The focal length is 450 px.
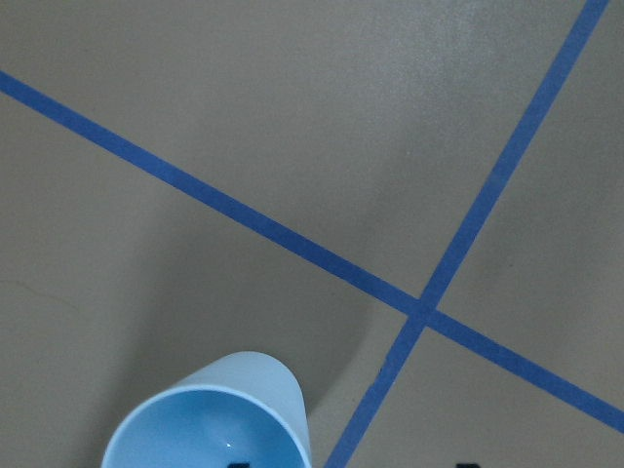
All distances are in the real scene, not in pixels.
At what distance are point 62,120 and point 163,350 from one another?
136mm

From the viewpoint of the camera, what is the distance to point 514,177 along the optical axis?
0.23 m

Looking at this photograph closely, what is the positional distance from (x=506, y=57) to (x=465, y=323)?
0.14 m

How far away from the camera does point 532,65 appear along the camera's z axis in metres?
0.23

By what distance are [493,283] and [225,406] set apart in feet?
0.50

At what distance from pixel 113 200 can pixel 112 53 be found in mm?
79

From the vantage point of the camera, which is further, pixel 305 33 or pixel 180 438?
pixel 305 33

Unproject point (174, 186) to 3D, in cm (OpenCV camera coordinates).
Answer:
(-7.4, -2.4, 24.0)

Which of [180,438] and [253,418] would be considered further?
[253,418]

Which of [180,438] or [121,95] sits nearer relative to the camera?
[180,438]

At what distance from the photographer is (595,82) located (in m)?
0.23

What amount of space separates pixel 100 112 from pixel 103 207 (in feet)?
0.17

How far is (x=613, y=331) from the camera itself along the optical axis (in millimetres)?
228

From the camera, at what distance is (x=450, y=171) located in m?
0.23

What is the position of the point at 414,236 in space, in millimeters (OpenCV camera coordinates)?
(53, 2, 233)

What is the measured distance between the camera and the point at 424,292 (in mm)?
233

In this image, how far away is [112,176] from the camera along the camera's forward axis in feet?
0.80

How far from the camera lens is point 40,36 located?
0.798 ft

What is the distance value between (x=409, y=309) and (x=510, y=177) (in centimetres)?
8.5

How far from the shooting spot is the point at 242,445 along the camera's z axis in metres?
0.23

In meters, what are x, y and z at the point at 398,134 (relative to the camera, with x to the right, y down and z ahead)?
(0.044, -0.051, 0.232)
